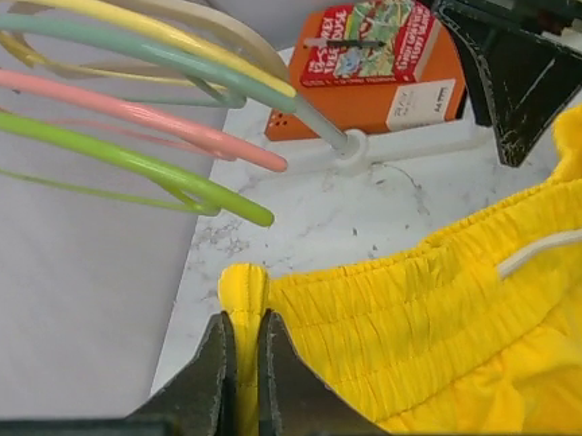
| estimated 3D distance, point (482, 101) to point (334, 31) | 18 in. |
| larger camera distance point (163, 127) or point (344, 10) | Point (344, 10). |
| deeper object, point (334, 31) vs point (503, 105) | Point (334, 31). |
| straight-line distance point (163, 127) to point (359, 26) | 22 in. |
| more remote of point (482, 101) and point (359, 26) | Point (359, 26). |
